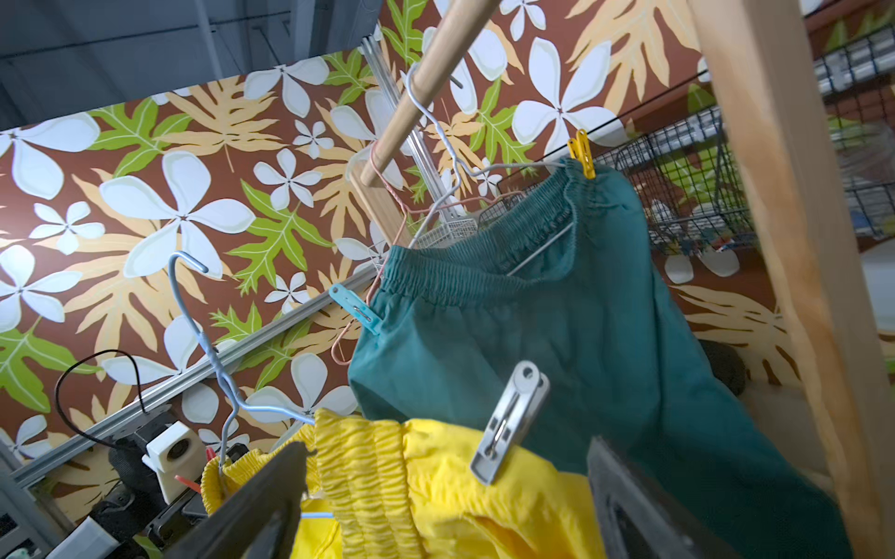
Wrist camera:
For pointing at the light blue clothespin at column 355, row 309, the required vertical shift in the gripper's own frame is down.
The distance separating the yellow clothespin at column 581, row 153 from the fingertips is 37.2 centimetres.
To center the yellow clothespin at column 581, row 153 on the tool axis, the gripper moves 15.7 centimetres to the right and 4.6 centimetres up.
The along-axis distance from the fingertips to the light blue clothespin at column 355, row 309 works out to 16.4 centimetres.
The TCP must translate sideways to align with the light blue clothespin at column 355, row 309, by 7.8 centimetres to the left.
